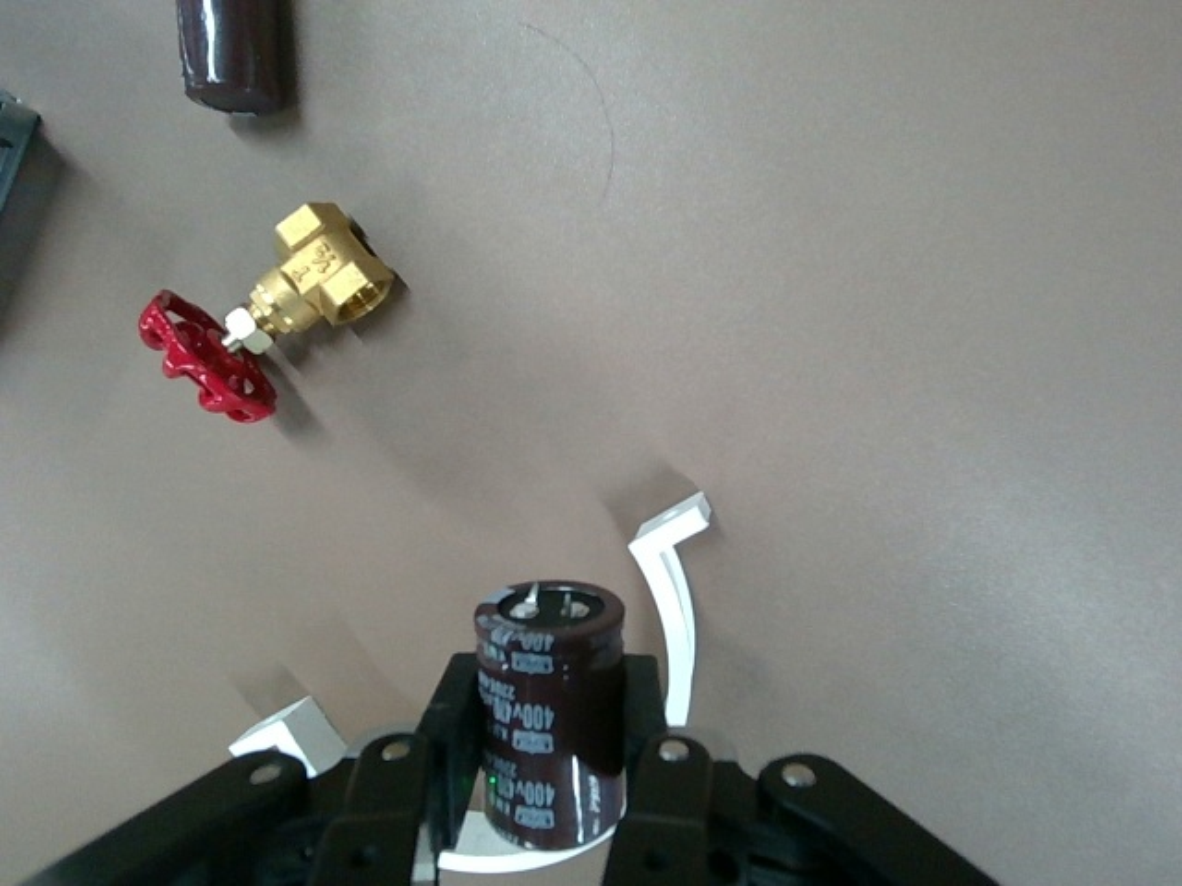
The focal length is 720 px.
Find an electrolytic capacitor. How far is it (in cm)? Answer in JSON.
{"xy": [547, 711], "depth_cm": 13.2}
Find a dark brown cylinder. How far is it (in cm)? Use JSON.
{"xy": [233, 50], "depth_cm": 22.8}
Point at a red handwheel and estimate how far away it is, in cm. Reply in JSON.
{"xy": [233, 386], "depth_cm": 23.2}
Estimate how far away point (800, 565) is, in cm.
24.5
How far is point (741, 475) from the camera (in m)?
0.244
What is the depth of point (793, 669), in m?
0.250
